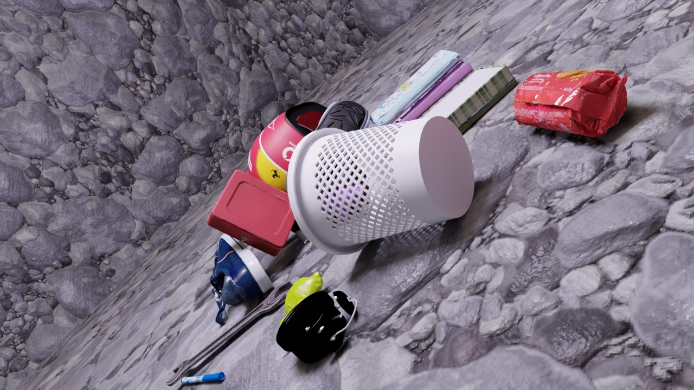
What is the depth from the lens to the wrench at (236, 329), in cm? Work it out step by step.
Edges: (168, 384), (291, 285)
True size across the view ≈ 27.5 cm
Size in pixels = √((291 − 168)² + (384 − 285)²) = 158 px
Focal length ≈ 500 px
Depth = focal length × true size / size in pixels = 500 × 27.5 / 158 = 87.0 cm
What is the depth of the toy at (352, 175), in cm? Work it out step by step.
Edges: (347, 167), (367, 189)
True size across the view ≈ 6.3 cm
Size in pixels = √((367 − 347)² + (189 − 167)²) = 30 px
Depth = focal length × true size / size in pixels = 500 × 6.3 / 30 = 105.0 cm
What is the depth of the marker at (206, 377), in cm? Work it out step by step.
Edges: (181, 382), (225, 375)
True size across the view ≈ 7.2 cm
Size in pixels = √((225 − 181)² + (382 − 375)²) = 45 px
Depth = focal length × true size / size in pixels = 500 × 7.2 / 45 = 80.0 cm
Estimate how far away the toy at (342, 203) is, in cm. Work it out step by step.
Edges: (318, 196), (366, 196)
True size across the view ≈ 9.2 cm
Size in pixels = 366 − 318 = 48 px
Depth = focal length × true size / size in pixels = 500 × 9.2 / 48 = 95.8 cm
